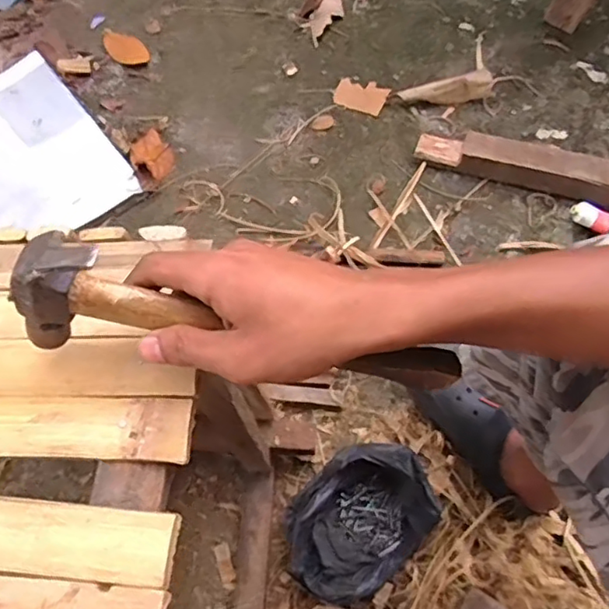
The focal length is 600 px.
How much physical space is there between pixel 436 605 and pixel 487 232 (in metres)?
0.566

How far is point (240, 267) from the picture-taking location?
294 mm

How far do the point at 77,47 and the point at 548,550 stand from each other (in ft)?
3.954

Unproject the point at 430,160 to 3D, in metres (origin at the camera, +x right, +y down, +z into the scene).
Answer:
(0.219, -0.250, 1.032)

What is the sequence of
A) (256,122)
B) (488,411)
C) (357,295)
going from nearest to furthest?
(357,295) < (488,411) < (256,122)

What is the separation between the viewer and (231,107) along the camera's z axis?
1.092 m

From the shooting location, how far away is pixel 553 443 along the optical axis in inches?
17.90

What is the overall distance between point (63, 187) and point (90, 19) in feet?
1.415

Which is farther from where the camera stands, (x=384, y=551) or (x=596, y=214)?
(x=596, y=214)

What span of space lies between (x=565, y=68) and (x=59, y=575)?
1.201 metres

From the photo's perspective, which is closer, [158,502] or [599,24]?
[158,502]

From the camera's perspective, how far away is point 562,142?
1062 millimetres

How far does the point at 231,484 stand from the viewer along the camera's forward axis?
823 mm

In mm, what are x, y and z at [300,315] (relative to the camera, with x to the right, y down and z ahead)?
(-2, 5, 289)

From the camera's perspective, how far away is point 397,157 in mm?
1050

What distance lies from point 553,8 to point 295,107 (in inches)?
22.15

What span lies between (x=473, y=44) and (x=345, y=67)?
0.848ft

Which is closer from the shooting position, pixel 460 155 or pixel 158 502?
pixel 158 502

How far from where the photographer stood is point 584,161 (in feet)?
3.234

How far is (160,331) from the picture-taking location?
0.315 m

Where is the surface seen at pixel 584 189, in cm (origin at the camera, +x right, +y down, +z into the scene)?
(46.4, -19.1, 98.0)

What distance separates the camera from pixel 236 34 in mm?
1179

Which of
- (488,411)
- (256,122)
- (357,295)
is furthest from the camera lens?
(256,122)
